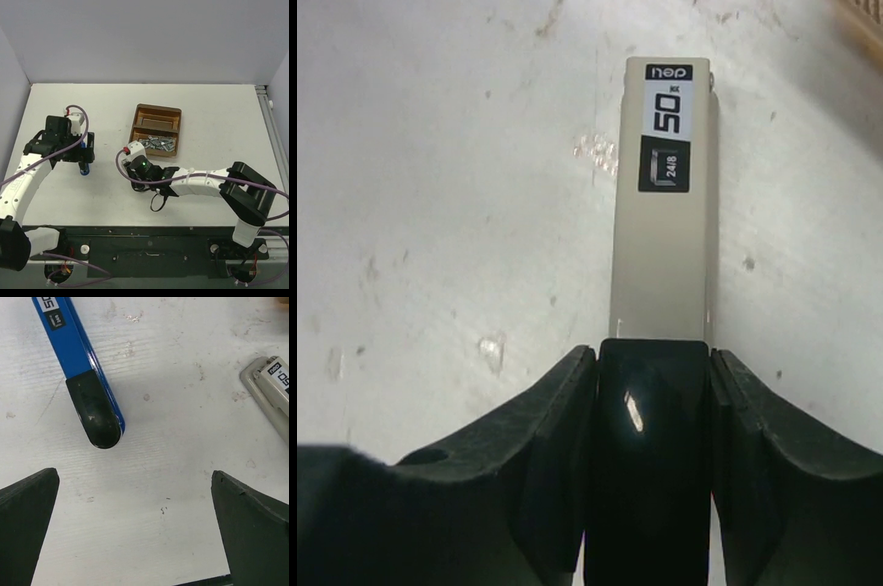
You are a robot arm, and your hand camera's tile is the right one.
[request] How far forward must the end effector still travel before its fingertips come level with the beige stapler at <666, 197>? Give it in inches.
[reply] 1.2 inches
